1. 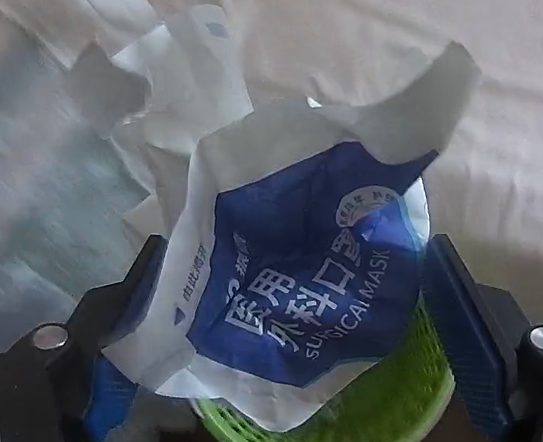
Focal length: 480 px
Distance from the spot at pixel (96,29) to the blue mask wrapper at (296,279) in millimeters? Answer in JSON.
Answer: {"estimate_mm": 243}
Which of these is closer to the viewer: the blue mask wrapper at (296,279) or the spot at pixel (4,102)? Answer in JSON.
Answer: {"estimate": "blue mask wrapper at (296,279)"}
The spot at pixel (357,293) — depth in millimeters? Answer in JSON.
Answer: {"estimate_mm": 114}
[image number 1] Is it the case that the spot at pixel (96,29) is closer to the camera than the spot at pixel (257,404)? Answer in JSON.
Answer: {"estimate": false}
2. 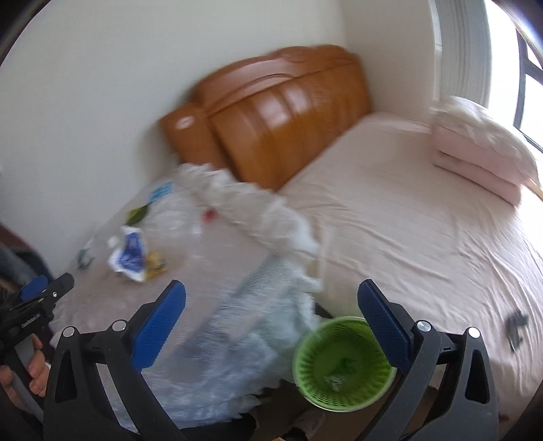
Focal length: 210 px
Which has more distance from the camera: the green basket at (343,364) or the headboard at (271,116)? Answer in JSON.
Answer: {"estimate": "headboard"}
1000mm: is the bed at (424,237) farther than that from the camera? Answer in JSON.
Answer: {"estimate": false}
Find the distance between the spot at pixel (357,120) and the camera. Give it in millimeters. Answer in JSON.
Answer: {"estimate_mm": 1255}
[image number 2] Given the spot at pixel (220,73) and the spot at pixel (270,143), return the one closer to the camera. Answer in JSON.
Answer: {"estimate": "spot at pixel (220,73)"}
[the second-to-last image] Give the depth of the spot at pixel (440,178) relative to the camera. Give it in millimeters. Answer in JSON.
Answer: {"estimate_mm": 496}
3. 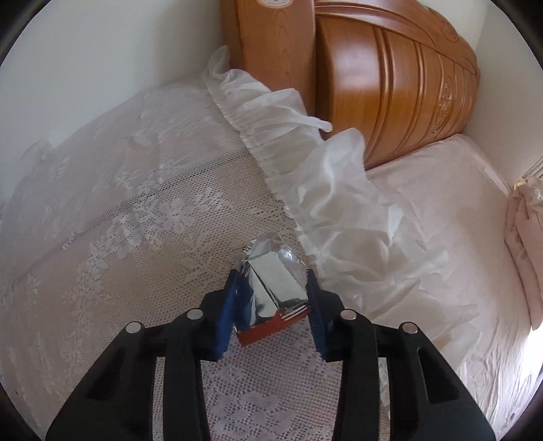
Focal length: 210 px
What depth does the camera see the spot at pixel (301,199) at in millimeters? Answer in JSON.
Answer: {"estimate_mm": 150}
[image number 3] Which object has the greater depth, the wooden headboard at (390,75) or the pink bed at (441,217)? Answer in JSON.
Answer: {"estimate": "pink bed"}
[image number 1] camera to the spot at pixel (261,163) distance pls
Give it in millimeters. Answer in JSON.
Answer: {"estimate_mm": 95}
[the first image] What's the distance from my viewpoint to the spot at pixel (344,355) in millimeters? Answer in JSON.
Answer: {"estimate_mm": 122}
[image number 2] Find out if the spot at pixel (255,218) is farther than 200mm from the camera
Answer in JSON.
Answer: {"estimate": true}
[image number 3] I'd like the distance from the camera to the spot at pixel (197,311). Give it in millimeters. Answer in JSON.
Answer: {"estimate_mm": 78}
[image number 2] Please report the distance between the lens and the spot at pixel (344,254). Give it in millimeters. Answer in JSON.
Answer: {"estimate_mm": 654}
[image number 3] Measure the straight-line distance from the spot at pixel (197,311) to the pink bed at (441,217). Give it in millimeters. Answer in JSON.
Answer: {"estimate_mm": 740}
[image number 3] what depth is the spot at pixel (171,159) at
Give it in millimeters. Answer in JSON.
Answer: {"estimate_mm": 179}
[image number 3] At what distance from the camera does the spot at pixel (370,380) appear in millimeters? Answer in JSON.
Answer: {"estimate_mm": 44}
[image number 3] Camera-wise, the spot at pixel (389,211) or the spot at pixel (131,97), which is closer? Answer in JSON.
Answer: {"estimate": "spot at pixel (389,211)"}
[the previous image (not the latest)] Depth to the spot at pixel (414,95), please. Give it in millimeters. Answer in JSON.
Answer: {"estimate_mm": 1055}
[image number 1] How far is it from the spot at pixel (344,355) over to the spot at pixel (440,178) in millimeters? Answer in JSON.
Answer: {"estimate_mm": 416}
